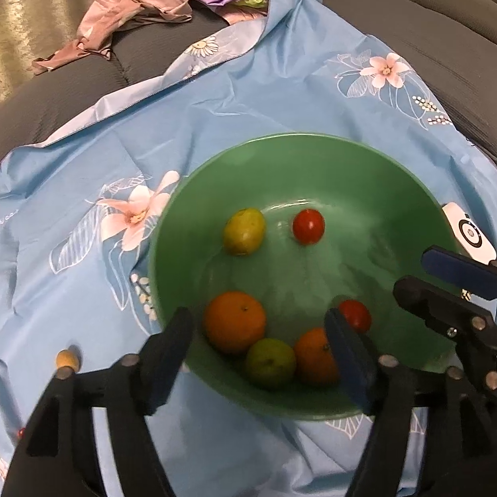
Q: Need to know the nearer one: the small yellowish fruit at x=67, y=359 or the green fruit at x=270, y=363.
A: Looks like the green fruit.
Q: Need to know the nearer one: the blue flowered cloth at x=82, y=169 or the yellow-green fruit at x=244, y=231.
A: Looks like the yellow-green fruit.
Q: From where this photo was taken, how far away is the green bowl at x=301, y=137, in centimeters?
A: I'd say 19 centimeters.
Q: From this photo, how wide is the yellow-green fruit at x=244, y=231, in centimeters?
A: 4 centimeters
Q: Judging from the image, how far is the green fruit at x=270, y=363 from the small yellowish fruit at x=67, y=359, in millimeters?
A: Around 189 millimeters.
